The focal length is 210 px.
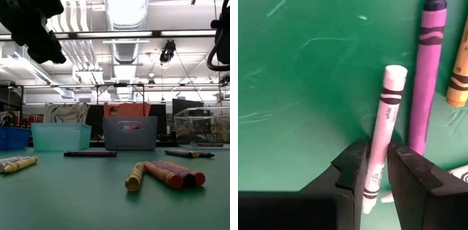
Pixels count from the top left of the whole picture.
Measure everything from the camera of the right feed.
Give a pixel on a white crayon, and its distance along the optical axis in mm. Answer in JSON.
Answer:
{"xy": [383, 121], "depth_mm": 97}

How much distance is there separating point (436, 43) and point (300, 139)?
0.08m

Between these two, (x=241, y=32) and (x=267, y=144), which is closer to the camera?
(x=241, y=32)

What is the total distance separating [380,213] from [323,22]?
12.4cm

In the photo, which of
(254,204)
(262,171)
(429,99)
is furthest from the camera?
(262,171)

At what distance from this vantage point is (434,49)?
80mm

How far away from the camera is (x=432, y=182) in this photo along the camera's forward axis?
63mm

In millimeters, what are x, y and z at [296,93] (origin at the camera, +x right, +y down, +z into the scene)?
(-26, -10, 96)

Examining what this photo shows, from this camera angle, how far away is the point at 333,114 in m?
0.10

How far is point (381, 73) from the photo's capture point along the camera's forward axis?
0.297ft

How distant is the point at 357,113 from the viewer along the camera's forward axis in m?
0.10

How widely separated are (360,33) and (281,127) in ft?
0.19

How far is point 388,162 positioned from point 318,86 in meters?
0.05

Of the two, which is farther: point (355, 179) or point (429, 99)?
point (429, 99)

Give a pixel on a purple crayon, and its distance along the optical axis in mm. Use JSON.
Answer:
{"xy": [425, 83], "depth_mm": 87}

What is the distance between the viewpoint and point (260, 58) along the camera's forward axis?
87 millimetres

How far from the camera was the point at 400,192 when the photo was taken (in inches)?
3.34

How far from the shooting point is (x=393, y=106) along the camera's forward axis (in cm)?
9.3

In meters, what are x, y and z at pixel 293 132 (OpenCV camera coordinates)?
(-0.030, 0.009, 0.106)
